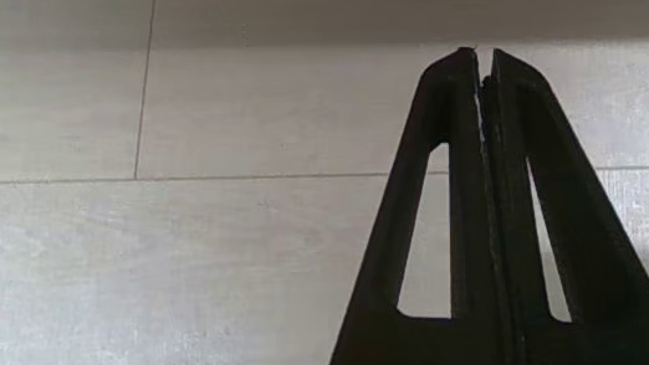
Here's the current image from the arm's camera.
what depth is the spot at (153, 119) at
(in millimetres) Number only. 747
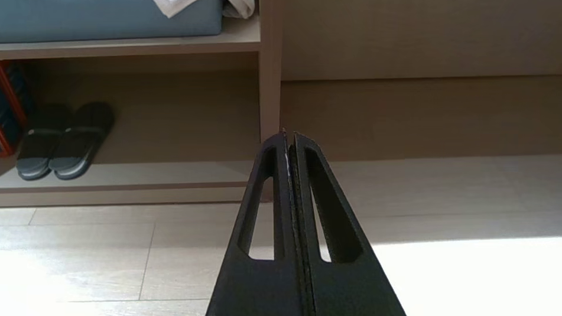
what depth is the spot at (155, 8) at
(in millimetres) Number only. 636
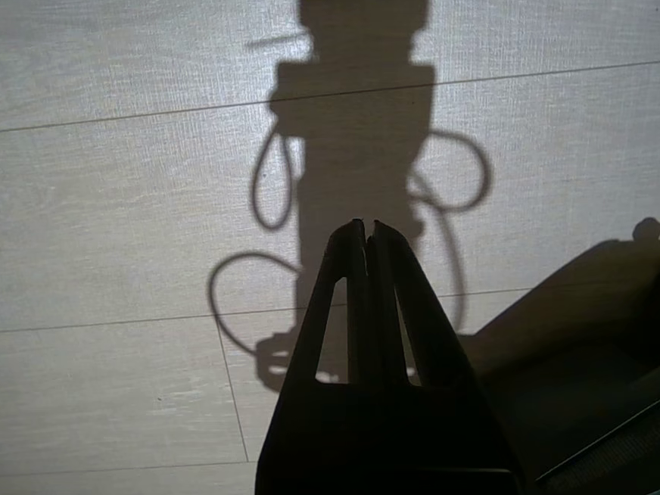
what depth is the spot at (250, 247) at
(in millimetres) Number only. 462
